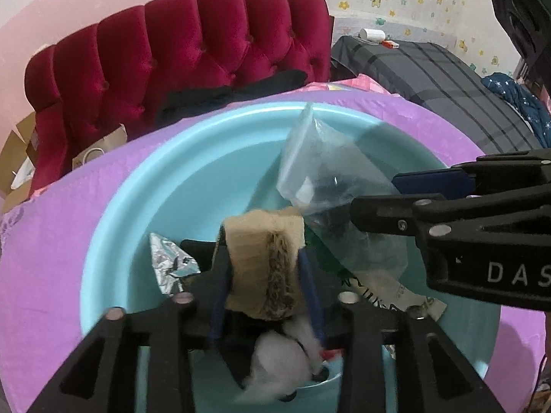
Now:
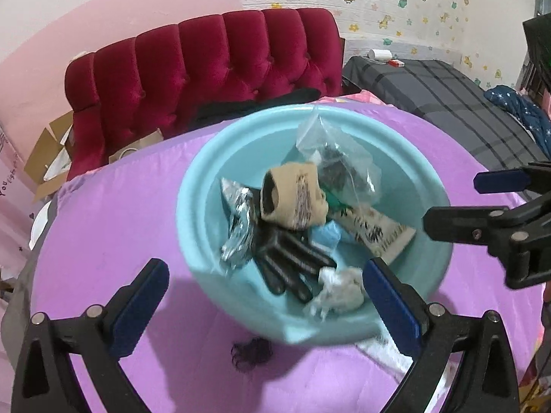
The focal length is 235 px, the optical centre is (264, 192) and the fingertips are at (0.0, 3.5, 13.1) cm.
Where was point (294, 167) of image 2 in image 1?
[263, 217]
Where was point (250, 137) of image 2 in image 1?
[207, 156]
